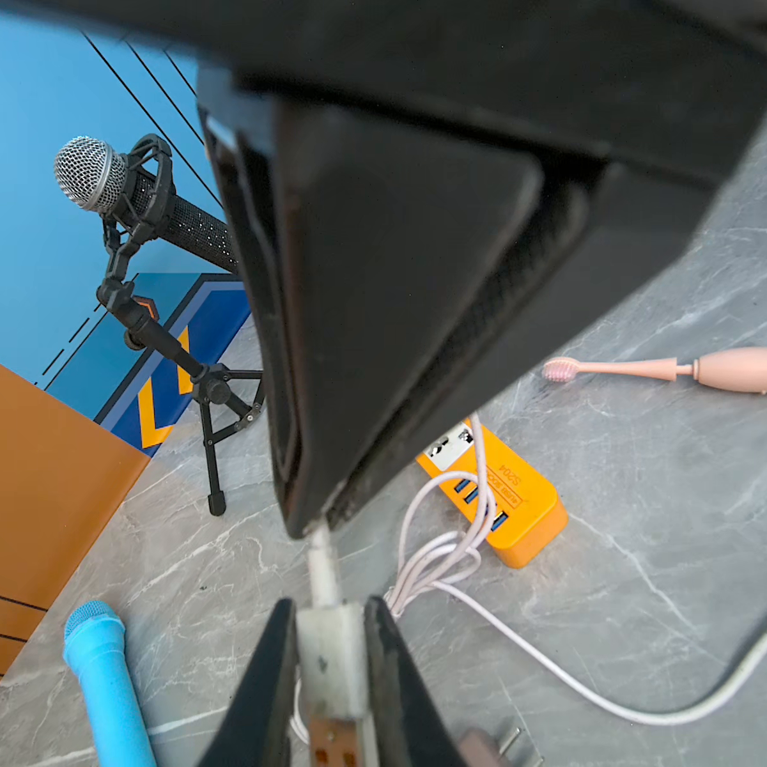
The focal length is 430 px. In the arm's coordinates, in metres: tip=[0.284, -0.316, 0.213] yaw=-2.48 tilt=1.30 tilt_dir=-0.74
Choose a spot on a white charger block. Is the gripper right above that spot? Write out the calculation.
White charger block: at (330, 656)
Going straight down, the gripper lands at: (332, 618)
Offset right in the picture ~ 0.005 m
Offset up in the picture ~ -0.009 m
Picture right, in the arm's axes = (cos(yaw), sin(yaw)) = (cos(-2.48), sin(-2.48)) = (-0.789, -0.614)
Picture up, in the arm's axes = (-sin(yaw), cos(yaw)) = (0.614, -0.789)
Move = offset right * picture right + offset up * picture up = 0.005 * (-0.789, -0.614) + (-0.009) * (0.614, -0.789) = (-0.009, 0.004) m
Goal = tip + move = (0.284, -0.316) + (-0.009, 0.004) = (0.275, -0.312) m
Length of the move = sqrt((-0.009)**2 + 0.004**2) = 0.010 m
Lined up (within 0.02 m)? 0.010 < 0.02, so yes
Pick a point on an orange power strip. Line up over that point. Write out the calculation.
Orange power strip: at (515, 490)
Going straight down, the gripper lands at: (332, 618)
Offset right in the picture ~ 0.030 m
Offset up in the picture ~ 0.103 m
Picture right, in the arm's axes = (cos(yaw), sin(yaw)) = (cos(-2.48), sin(-2.48)) = (-0.789, -0.614)
Picture up, in the arm's axes = (-sin(yaw), cos(yaw)) = (0.614, -0.789)
Move = offset right * picture right + offset up * picture up = 0.030 * (-0.789, -0.614) + 0.103 * (0.614, -0.789) = (0.040, -0.100) m
Goal = tip + move = (0.284, -0.316) + (0.040, -0.100) = (0.324, -0.416) m
Length of the move = sqrt(0.040**2 + (-0.100)**2) = 0.108 m
Lined up before the move (within 0.02 m)? 0.108 >= 0.02, so no
